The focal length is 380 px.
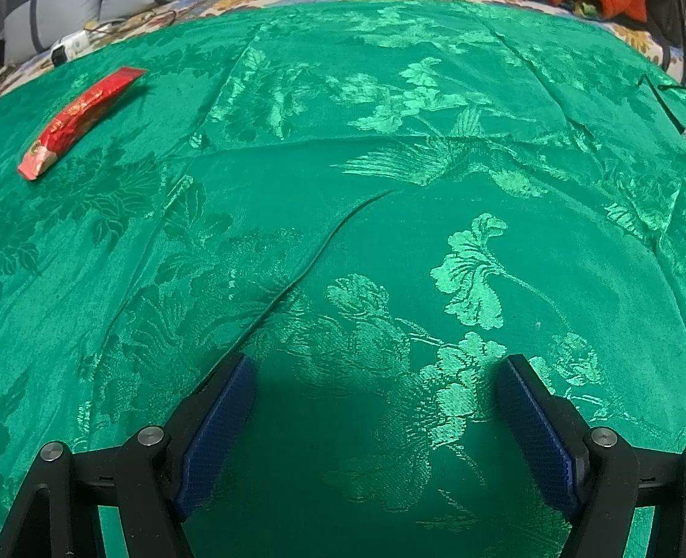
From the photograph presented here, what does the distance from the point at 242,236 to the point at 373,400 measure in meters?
0.088

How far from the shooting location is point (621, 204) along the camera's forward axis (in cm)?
15.5

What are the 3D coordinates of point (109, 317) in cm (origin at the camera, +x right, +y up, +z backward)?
(-10.0, -1.7, -13.9)

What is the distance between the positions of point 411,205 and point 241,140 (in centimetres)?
11.0

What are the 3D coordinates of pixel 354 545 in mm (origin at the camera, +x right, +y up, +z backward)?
(2, -77, -90)

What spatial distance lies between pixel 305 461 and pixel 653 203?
214 millimetres

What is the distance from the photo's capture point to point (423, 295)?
136 mm

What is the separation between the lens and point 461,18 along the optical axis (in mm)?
335

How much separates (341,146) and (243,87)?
0.382ft

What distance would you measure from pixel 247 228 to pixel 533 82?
23.9 cm

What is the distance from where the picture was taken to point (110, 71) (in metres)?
0.329

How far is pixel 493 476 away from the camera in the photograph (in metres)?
0.097

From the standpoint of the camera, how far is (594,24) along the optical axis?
23.58 inches

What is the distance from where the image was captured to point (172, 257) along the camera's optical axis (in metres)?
0.156

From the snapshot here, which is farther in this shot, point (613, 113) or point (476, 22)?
point (476, 22)

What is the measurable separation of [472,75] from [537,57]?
99mm

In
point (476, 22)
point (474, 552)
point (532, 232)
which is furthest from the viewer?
point (476, 22)

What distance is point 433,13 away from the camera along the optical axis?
347 millimetres

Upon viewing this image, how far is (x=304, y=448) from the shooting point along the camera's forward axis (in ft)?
0.355

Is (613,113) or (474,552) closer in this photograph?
(474,552)

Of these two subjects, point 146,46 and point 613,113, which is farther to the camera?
point 146,46

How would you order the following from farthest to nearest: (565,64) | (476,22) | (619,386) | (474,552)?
(476,22)
(565,64)
(619,386)
(474,552)

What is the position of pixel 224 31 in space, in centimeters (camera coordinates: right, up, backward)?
(-14.1, 27.7, -34.8)
